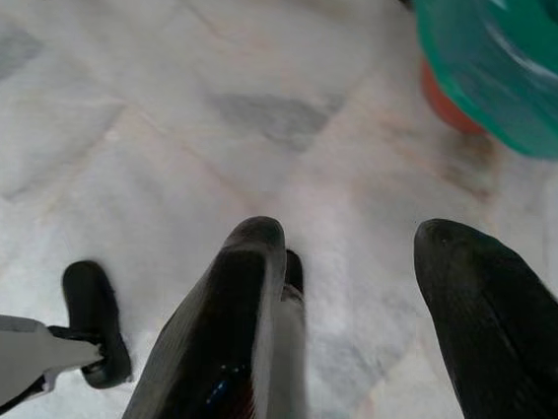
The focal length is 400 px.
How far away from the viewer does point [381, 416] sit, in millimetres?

about 608 mm

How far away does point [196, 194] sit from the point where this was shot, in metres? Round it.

about 0.64 m

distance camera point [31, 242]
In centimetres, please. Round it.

about 65 cm

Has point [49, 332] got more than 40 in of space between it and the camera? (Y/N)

N

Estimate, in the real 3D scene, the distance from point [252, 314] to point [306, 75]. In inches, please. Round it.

about 25 in

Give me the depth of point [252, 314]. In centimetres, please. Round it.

about 6 cm

